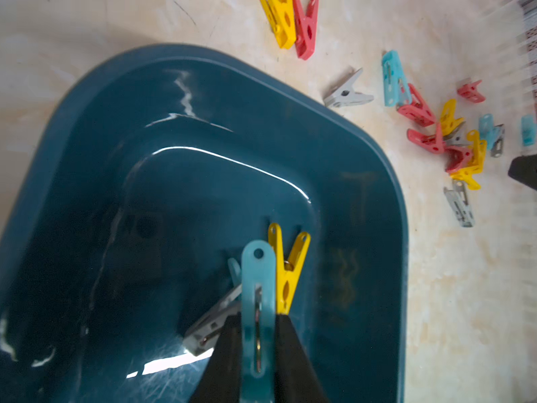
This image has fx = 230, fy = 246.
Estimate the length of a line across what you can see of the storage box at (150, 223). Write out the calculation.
Real size ~ 16.4 cm
Edge pixels: (8, 223), (406, 223)
Size in pixels = 406 - 8 = 398 px
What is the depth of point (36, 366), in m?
0.079
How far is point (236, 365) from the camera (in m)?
0.069
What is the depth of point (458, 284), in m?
0.272
